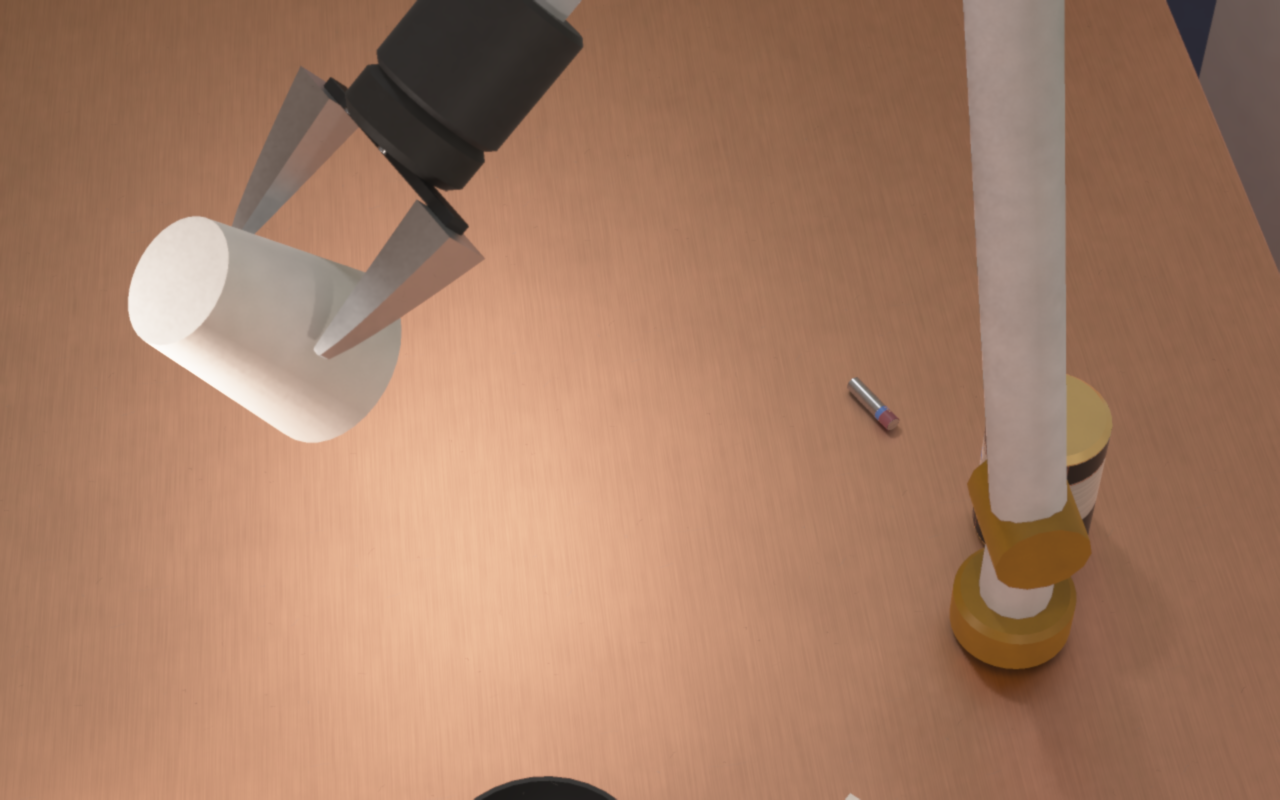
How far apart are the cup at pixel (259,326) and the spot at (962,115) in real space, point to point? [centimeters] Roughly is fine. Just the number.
79

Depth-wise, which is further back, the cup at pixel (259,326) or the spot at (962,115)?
spot at (962,115)

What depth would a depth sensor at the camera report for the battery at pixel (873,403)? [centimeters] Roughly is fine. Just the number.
143

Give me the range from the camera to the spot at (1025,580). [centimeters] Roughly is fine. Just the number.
124

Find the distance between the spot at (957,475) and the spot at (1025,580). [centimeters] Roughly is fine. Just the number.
17

